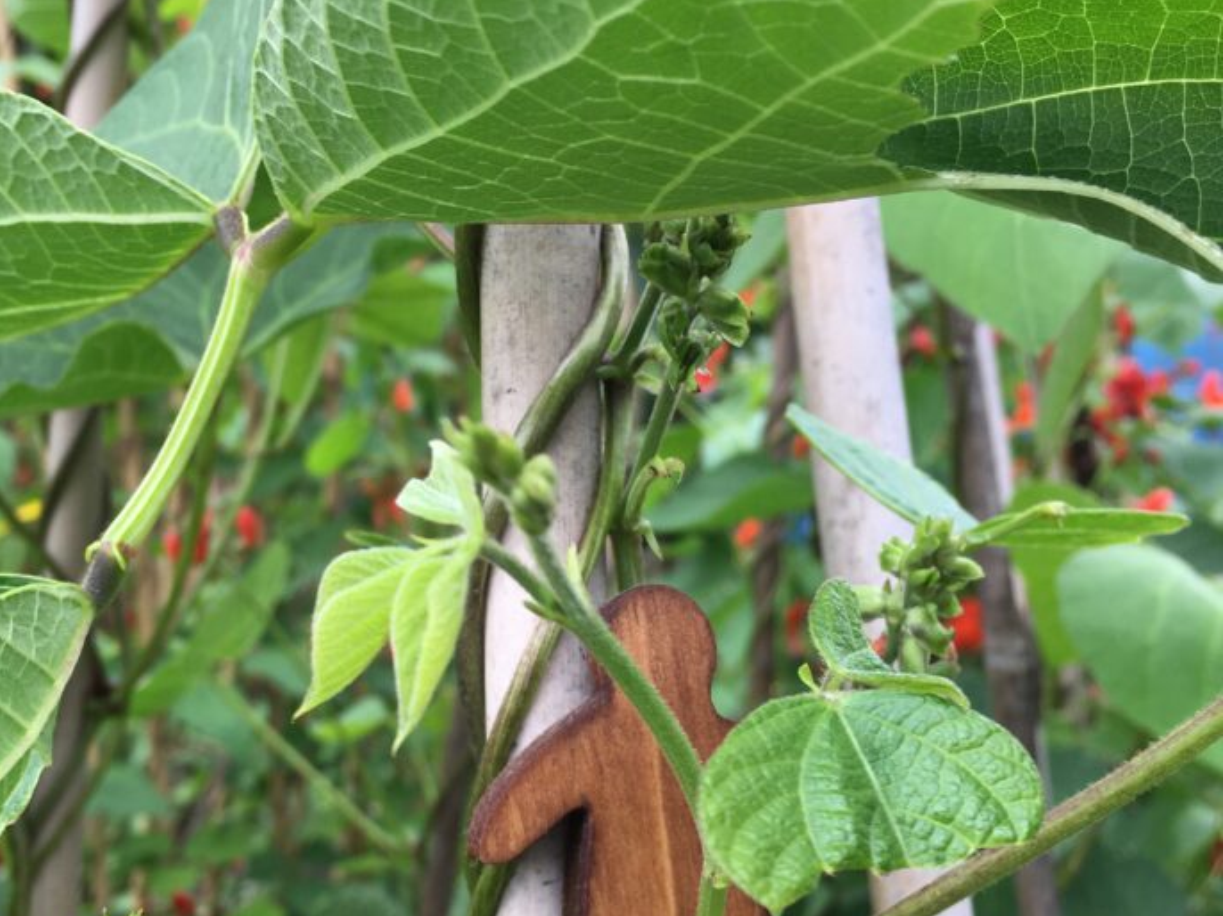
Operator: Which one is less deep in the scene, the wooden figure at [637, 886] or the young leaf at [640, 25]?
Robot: The young leaf
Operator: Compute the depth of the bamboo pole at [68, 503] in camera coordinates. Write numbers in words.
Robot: Sixty centimetres
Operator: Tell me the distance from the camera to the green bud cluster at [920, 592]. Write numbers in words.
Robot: Thirty-seven centimetres
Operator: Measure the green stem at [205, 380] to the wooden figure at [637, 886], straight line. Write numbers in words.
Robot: Ten centimetres
